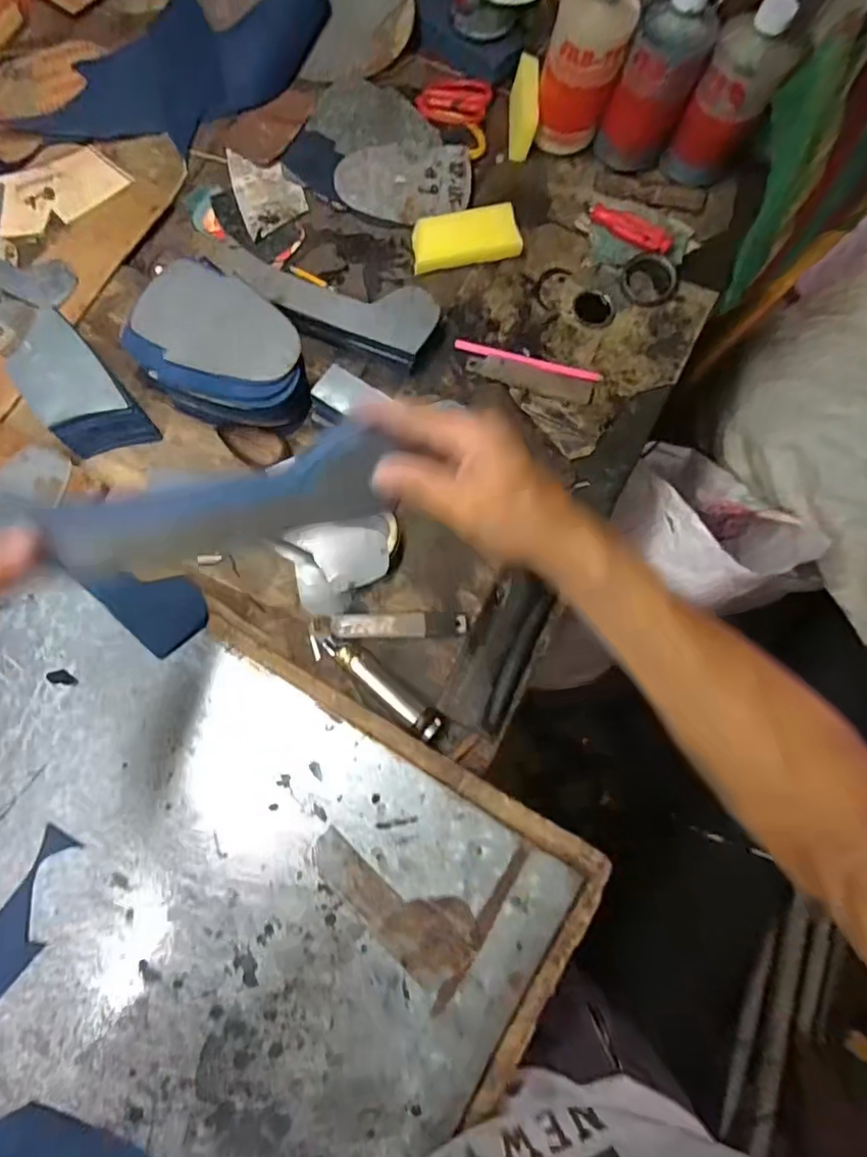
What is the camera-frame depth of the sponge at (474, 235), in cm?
62.8
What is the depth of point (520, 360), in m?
0.595
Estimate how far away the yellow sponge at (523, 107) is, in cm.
63.9
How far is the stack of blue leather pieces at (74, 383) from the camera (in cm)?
54.5
